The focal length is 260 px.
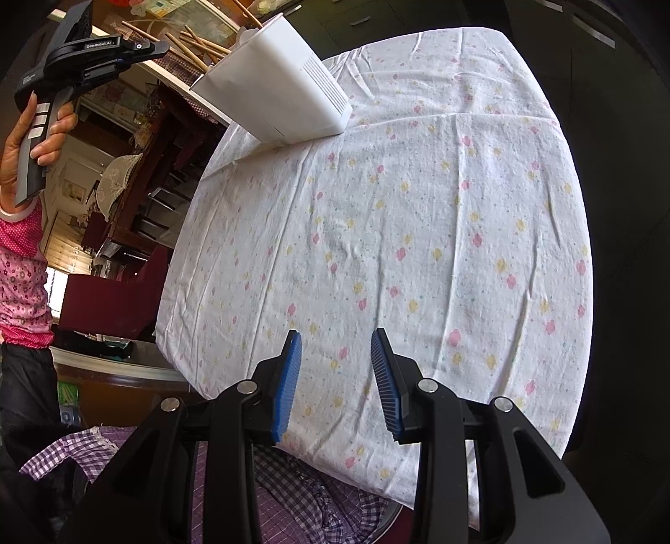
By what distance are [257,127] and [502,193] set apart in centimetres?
29.7

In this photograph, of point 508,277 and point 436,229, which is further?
point 436,229

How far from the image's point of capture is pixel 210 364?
0.930 feet

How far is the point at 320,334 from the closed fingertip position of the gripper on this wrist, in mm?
85

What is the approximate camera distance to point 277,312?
0.245 metres

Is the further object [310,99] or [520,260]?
[310,99]

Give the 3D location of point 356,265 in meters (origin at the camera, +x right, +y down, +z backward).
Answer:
(0.020, -0.009, -0.213)

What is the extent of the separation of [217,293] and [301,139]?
0.228 metres

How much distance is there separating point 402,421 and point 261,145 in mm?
415

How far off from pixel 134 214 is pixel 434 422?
1.982m

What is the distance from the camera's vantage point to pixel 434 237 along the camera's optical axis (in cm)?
18.3

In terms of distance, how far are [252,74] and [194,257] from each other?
0.950 feet

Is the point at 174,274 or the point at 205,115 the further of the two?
the point at 205,115

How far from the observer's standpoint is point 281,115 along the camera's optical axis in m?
0.256

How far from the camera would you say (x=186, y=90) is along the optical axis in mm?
792

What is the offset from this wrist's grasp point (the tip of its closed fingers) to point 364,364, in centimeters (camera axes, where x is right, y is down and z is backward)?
(2.3, 2.9, -5.6)

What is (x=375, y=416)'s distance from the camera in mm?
167

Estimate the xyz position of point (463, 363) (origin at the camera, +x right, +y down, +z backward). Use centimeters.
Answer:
(8.6, 5.7, -14.7)

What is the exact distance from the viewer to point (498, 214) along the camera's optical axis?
6.24 inches

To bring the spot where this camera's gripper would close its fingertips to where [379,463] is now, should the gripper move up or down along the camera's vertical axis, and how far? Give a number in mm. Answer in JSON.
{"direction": "down", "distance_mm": 101}

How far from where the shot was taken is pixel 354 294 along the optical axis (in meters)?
0.206

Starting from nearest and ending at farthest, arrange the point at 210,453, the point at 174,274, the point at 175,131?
the point at 210,453 → the point at 174,274 → the point at 175,131

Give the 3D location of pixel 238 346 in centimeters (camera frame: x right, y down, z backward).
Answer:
(-10.3, 7.6, -26.2)

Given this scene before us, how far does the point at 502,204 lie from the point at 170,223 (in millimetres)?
3083

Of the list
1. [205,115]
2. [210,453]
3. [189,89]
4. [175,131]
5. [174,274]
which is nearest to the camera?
[210,453]

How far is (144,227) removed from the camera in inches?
98.02

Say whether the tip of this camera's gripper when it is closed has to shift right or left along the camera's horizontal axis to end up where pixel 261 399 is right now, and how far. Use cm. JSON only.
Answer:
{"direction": "left", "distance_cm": 2.4}
